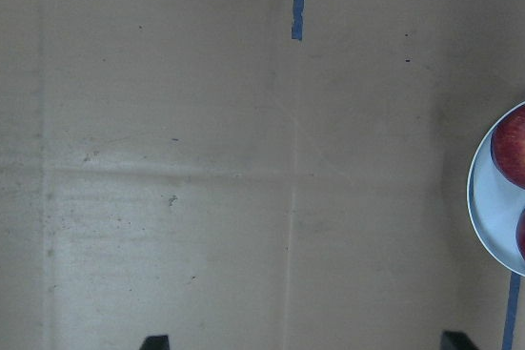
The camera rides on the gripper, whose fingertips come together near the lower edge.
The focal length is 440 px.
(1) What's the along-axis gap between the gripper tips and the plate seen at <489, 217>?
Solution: approx. 27.5 centimeters
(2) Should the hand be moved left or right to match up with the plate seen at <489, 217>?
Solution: right
